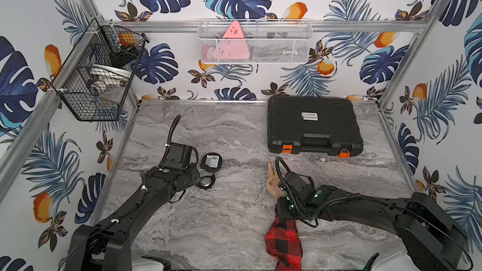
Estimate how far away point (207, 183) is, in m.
0.952
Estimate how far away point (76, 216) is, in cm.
85.3
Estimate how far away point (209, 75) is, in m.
1.170
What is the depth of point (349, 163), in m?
1.033
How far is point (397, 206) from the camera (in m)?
0.497
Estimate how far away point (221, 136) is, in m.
1.120
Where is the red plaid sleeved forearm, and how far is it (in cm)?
(282, 239), 80.6 cm
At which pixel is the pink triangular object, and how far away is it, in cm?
(234, 41), 94.1 cm
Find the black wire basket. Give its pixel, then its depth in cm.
(92, 84), 85.3 cm
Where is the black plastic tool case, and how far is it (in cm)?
(322, 125), 106.5 cm
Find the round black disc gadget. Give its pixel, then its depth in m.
(212, 162), 1.013 m
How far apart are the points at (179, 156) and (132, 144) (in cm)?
50.6
